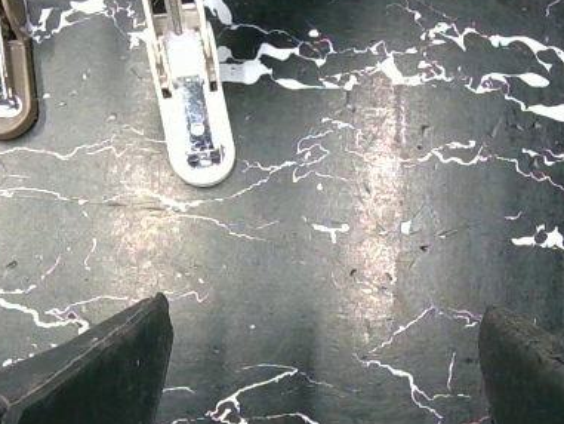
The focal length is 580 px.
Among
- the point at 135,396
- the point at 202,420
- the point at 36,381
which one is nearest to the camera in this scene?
the point at 36,381

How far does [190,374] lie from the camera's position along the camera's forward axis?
243mm

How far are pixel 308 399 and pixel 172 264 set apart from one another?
8.2 cm

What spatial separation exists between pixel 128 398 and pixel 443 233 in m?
0.180

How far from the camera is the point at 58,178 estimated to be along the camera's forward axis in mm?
251

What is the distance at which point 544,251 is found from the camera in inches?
10.49

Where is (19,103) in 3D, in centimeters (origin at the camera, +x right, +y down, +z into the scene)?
(-10.7, -4.4, 24.9)

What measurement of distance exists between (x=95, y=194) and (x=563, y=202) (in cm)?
21.5

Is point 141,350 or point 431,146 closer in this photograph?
point 141,350

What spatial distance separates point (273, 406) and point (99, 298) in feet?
0.280

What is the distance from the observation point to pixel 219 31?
0.268m

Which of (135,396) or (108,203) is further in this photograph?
(108,203)

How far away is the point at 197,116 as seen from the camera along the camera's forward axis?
0.248 m

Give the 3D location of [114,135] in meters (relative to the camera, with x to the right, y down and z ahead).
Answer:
(-0.071, -0.032, 0.256)

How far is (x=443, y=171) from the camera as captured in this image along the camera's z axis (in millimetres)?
268

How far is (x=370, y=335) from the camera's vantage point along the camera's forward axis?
252mm

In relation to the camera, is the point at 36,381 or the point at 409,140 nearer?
the point at 36,381

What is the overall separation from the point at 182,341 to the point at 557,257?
17.7 centimetres

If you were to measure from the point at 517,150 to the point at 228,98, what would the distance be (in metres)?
0.138

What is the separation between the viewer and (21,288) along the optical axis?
243 millimetres

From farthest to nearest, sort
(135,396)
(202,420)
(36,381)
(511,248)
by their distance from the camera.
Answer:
1. (511,248)
2. (202,420)
3. (135,396)
4. (36,381)

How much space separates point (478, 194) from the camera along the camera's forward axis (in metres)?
0.268

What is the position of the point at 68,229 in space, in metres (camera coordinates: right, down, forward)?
(-0.088, 0.007, 0.248)
